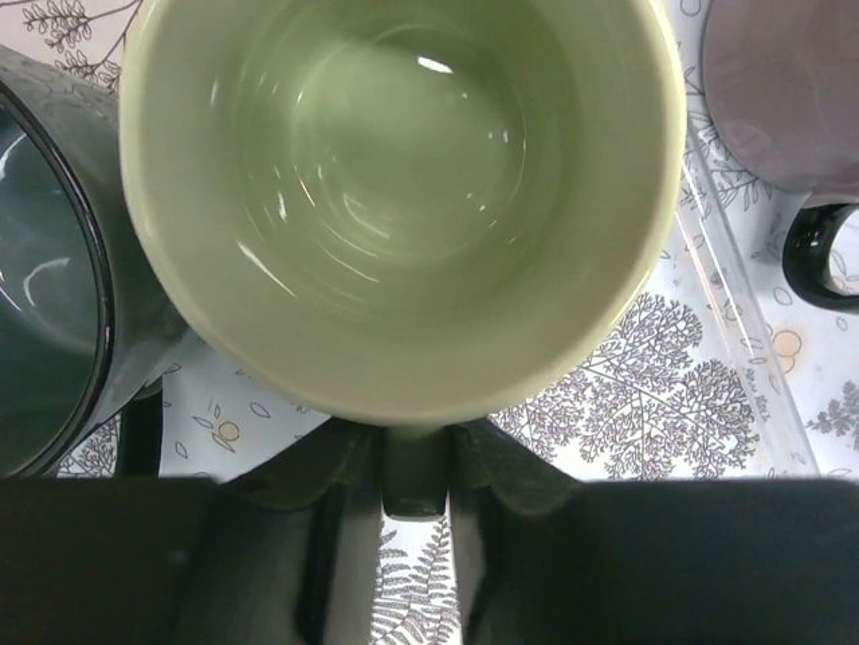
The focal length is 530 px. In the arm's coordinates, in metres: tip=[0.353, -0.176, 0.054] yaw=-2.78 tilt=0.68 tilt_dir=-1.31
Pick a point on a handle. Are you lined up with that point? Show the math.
Handle: at (815, 227)
Spot straight below the gripper: (414, 391)
Gap right in the image ≈ 0.127 m
Gap up in the image ≈ 0.046 m
Image right, in the arm's axes = (cos(yaw), sin(yaw)) = (cos(-2.78), sin(-2.78)) = (-0.935, -0.354)
Image up, in the arm's axes = (-sin(yaw), cos(yaw)) = (0.354, -0.935)
Move = gap right · image right + gap up · image up = 0.127 · (-0.935, -0.354) + 0.046 · (0.354, -0.935) = (-0.102, -0.088) m
Target = tip + move = (0.353, -0.176) + (-0.102, -0.088) = (0.251, -0.264) m
Length of the move = √((-0.102)² + (-0.088)²) = 0.135 m
Lined up (within 0.02 m)? 0.135 ≥ 0.02, so no
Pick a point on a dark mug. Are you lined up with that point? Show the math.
Dark mug: at (70, 370)
Spot straight below the gripper: (414, 391)
Gap right in the image ≈ -0.105 m
Gap up in the image ≈ 0.002 m
Image right, in the arm's axes = (cos(yaw), sin(yaw)) = (cos(-2.78), sin(-2.78)) = (-0.935, -0.354)
Image up, in the arm's axes = (-sin(yaw), cos(yaw)) = (0.354, -0.935)
Move = gap right · image right + gap up · image up = -0.105 · (-0.935, -0.354) + 0.002 · (0.354, -0.935) = (0.099, 0.035) m
Target = tip + move = (0.353, -0.176) + (0.099, 0.035) = (0.452, -0.141) m
Length of the move = √(0.099² + 0.035²) = 0.105 m
Lined up (within 0.02 m)? 0.105 ≥ 0.02, so no
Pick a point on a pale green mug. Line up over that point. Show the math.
Pale green mug: at (404, 202)
Spot straight below the gripper: (414, 391)
Gap right in the image ≈ -0.002 m
Gap up in the image ≈ 0.052 m
Image right, in the arm's axes = (cos(yaw), sin(yaw)) = (cos(-2.78), sin(-2.78)) = (-0.935, -0.354)
Image up, in the arm's axes = (-sin(yaw), cos(yaw)) = (0.354, -0.935)
Move = gap right · image right + gap up · image up = -0.002 · (-0.935, -0.354) + 0.052 · (0.354, -0.935) = (0.020, -0.048) m
Target = tip + move = (0.353, -0.176) + (0.020, -0.048) = (0.373, -0.224) m
Length of the move = √(0.020² + (-0.048)²) = 0.052 m
Lined up before moving (within 0.02 m)? 0.052 ≥ 0.02, so no
